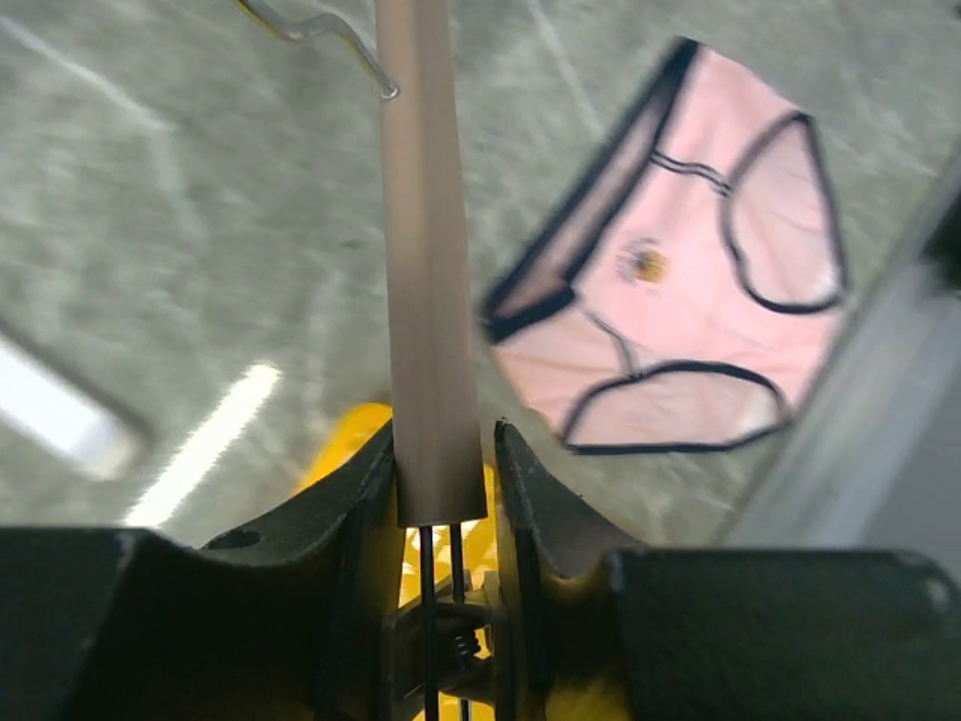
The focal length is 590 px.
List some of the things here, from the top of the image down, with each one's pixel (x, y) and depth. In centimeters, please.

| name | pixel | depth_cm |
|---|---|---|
| pink underwear | [688, 293] | 40.4 |
| yellow plastic object | [358, 425] | 29.0 |

